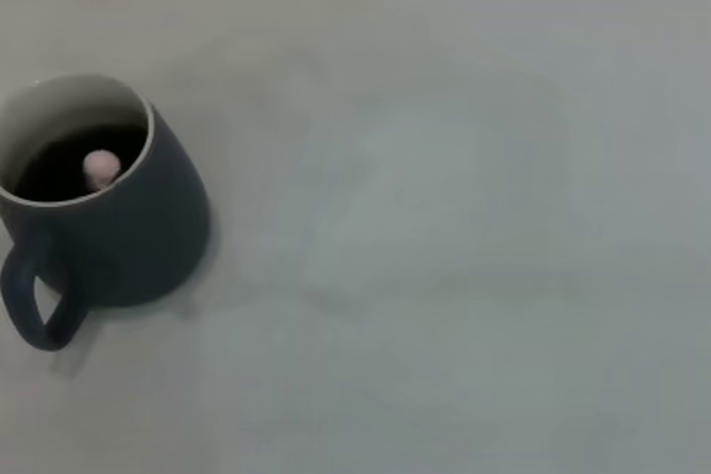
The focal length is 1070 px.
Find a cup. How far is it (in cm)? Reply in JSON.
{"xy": [124, 234], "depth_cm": 51.4}
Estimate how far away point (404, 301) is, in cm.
55.7
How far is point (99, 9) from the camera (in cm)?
66.0
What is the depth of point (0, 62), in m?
0.639
